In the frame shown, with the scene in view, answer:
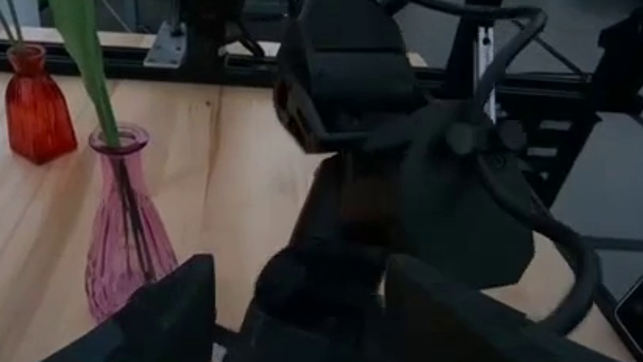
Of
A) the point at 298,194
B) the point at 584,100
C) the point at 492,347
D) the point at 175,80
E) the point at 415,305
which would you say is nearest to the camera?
the point at 492,347

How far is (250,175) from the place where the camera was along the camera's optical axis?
0.533m

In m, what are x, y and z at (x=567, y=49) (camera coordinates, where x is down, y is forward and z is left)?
(-0.868, 3.556, -1.604)

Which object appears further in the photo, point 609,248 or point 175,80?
point 609,248

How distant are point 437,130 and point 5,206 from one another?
407 mm

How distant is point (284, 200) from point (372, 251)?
0.291 m

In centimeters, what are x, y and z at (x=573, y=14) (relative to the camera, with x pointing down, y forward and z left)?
(-131.6, 428.2, -197.7)

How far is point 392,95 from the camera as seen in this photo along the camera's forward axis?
0.844 feet

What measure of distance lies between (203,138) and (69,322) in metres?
0.288

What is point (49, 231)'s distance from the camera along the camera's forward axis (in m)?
0.417

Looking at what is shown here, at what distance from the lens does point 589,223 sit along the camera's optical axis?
6.816ft

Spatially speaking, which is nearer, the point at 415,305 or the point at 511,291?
the point at 415,305

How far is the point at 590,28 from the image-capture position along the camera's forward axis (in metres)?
3.999

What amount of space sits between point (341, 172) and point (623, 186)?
248.1cm

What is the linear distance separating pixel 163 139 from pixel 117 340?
53.4 centimetres

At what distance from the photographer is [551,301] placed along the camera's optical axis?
442 mm

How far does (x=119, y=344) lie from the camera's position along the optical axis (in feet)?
0.206

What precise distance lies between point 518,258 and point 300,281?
0.093 metres

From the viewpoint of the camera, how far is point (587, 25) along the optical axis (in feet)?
13.358

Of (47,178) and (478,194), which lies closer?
(478,194)

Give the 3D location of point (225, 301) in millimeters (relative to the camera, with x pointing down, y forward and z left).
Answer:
(94, 387, 75)

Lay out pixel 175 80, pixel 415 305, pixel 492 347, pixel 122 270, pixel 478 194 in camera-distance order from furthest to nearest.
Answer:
pixel 175 80 → pixel 122 270 → pixel 478 194 → pixel 415 305 → pixel 492 347

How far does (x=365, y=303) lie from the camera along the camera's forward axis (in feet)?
0.736
